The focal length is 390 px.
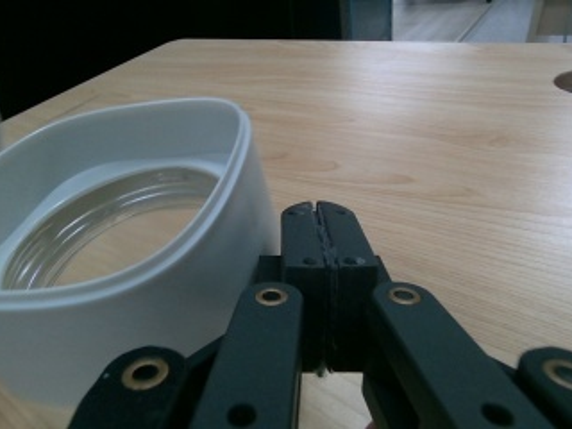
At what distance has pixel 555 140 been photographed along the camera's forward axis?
0.241 m

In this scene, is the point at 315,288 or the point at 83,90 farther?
the point at 83,90

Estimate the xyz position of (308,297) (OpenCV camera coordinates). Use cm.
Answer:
(0.5, 1.7, 7.9)

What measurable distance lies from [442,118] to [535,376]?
260mm

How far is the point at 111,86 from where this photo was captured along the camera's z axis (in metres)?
0.480

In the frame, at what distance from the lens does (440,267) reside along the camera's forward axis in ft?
0.594

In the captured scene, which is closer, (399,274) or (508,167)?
(399,274)

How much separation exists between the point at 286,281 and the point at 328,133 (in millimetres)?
232

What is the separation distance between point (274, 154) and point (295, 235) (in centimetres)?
20.1

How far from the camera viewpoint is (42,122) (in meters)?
0.423

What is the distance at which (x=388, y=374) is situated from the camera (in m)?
0.069

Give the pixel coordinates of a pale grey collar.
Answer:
(129, 260)

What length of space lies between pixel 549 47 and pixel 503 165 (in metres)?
0.200

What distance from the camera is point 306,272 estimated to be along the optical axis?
0.078 metres

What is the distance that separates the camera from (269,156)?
28.5cm

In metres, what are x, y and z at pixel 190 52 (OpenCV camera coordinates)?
(-0.133, -0.225, 0.536)

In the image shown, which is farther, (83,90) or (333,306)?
(83,90)

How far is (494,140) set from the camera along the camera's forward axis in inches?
9.94
